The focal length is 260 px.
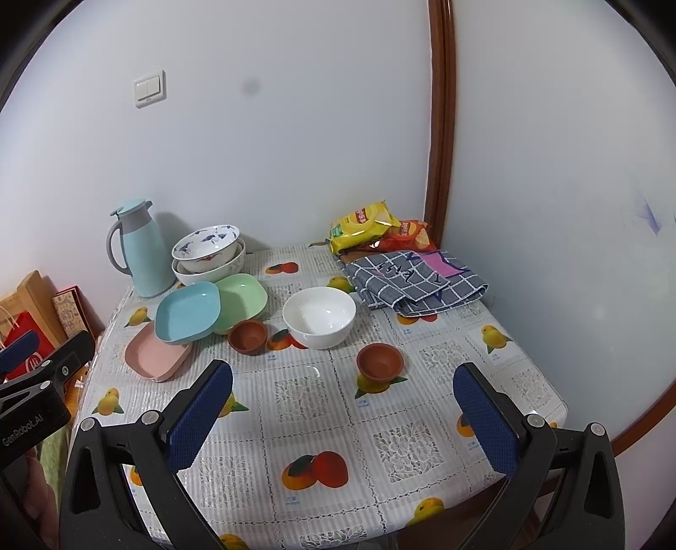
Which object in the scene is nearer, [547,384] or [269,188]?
[547,384]

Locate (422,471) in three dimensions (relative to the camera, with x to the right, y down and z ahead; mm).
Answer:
(101, 233, 260)

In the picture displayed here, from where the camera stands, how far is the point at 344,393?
0.36 m

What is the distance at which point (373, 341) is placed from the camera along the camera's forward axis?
1.473 feet

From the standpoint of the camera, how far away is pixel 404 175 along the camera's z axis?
729 mm

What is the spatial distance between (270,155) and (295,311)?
419 mm

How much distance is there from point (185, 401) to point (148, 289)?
2.091 ft

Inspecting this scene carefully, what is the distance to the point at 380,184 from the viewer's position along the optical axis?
0.72 m

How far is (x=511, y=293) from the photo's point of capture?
56.0 centimetres

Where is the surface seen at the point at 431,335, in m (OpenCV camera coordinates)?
(0.162, 0.086, 0.454)

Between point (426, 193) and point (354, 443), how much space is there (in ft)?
2.46

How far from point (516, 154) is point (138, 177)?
0.94 metres

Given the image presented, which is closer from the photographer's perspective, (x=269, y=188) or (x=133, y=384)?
(x=133, y=384)

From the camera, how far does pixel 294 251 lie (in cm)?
70.6

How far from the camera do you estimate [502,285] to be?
58.9 centimetres

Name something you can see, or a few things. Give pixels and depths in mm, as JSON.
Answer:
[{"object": "table", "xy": [527, 394], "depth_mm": 326}, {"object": "plain white bowl", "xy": [319, 317], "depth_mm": 479}, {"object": "folded grey checked cloth", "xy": [416, 285], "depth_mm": 526}]

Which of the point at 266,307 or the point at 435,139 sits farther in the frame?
the point at 435,139

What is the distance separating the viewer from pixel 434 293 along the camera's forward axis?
514 millimetres
